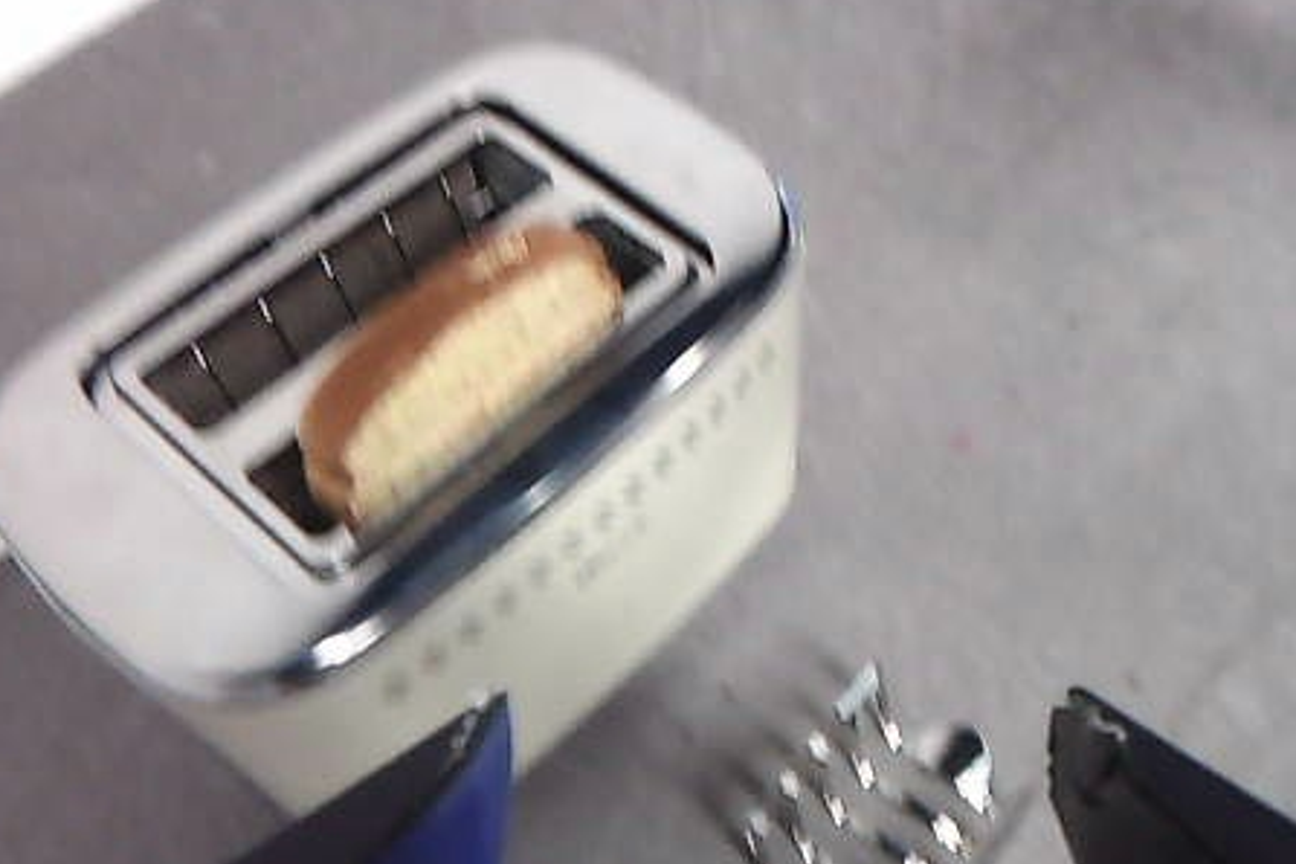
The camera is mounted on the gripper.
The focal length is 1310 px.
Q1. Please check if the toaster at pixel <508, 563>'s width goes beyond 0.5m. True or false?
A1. False

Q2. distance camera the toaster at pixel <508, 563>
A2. 39.0cm, roughly.

